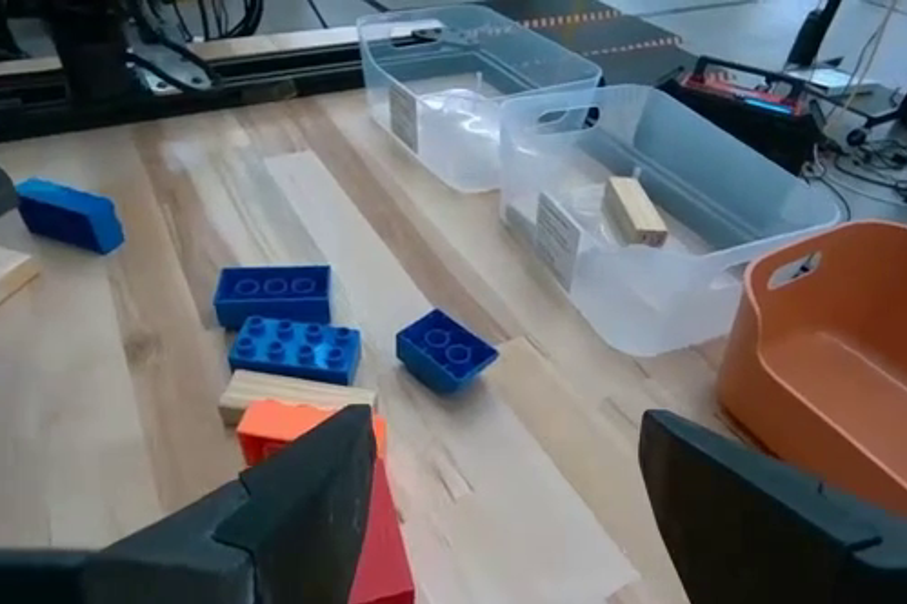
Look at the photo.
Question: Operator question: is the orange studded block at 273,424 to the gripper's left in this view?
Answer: Yes

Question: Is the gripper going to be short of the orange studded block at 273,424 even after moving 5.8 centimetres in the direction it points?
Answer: Yes

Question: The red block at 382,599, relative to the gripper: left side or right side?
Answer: Left

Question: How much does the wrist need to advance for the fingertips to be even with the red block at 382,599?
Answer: Roughly 2.9 inches

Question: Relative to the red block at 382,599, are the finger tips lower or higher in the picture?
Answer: Higher

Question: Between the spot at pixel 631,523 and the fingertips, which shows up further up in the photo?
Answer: The fingertips

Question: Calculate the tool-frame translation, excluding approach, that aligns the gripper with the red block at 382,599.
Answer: 1.5 inches left / 4.5 inches down

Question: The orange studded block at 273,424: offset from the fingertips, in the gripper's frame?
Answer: 3.7 inches left / 3.0 inches down / 5.5 inches forward

